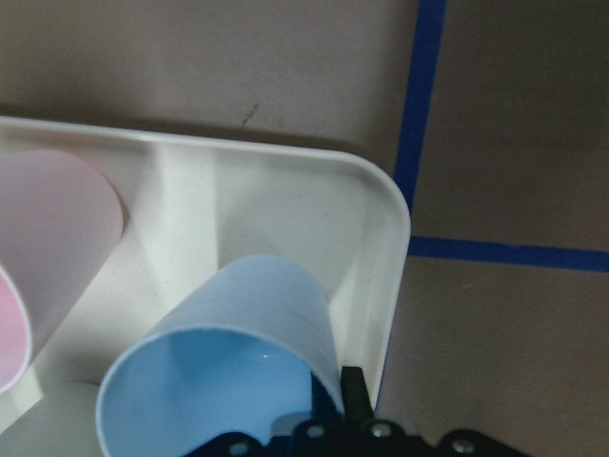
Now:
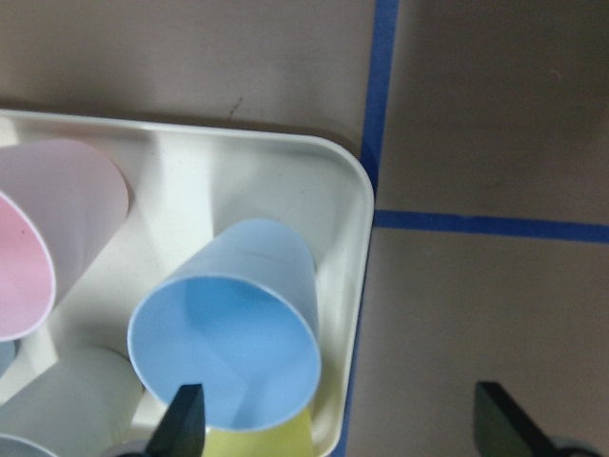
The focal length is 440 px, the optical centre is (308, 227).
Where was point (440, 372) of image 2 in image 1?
[473, 417]
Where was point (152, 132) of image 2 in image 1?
[151, 143]
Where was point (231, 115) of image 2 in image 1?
[244, 124]
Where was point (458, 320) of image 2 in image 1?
[498, 361]
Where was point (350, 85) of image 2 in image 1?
[386, 92]
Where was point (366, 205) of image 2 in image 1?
[402, 233]
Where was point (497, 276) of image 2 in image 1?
[546, 313]
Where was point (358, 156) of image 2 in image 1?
[392, 175]
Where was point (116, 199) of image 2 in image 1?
[108, 220]
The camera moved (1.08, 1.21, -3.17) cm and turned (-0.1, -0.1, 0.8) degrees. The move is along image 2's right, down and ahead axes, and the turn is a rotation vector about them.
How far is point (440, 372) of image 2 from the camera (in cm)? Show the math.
Match in image 1: (473, 417)
Lens distortion: small
Corrected for the turn = (473, 417) rotated by (0.1, 0.1, -0.8) degrees = (476, 414)
Parallax in y = 414 - 372 = 42 px
Pixels from centre = 414 - 227 = 187 px
Depth = (focal length * move down - pixels from centre * move ahead) / parallax = (440 * 1.21 - 187 * (-3.17)) / 42 = (532.4 - (-592.79)) / 42 = 1125.19 / 42 = 26.8 cm
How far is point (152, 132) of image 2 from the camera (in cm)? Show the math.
Match in image 1: (151, 143)
Lens distortion: small
Corrected for the turn = (151, 143) rotated by (0.1, 0.1, -0.8) degrees = (151, 144)
Parallax in y = 144 - 132 = 12 px
Pixels from centre = 144 - 227 = -83 px
Depth = (focal length * move down - pixels from centre * move ahead) / parallax = (440 * 1.21 - (-83) * (-3.17)) / 12 = (532.4 - 263.11) / 12 = 269.29 / 12 = 22.4 cm
